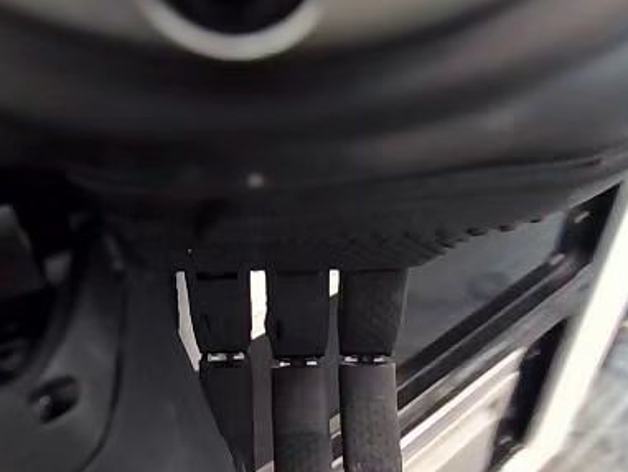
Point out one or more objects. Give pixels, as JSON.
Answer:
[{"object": "dishwasher", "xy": [473, 406]}]

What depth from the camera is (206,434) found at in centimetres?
7.5

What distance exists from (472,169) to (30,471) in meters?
0.06

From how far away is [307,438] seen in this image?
134mm

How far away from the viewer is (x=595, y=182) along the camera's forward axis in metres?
0.07

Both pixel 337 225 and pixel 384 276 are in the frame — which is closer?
pixel 337 225

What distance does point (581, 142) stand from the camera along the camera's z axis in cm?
6.7

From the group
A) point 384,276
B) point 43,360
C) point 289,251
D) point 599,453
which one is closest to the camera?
point 43,360

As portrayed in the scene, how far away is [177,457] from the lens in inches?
2.53

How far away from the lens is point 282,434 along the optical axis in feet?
0.44

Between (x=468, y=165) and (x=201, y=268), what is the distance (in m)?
0.04

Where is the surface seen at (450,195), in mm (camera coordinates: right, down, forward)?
(18, -5, 68)

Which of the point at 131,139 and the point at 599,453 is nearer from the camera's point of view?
the point at 131,139

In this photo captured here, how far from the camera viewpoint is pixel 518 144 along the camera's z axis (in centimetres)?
6.4

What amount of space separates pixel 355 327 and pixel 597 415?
945 millimetres

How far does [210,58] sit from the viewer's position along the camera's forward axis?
0.166ft

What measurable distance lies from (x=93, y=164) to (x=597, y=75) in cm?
5.6

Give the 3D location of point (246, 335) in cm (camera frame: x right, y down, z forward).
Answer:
(-2.0, 2.9, 14.0)
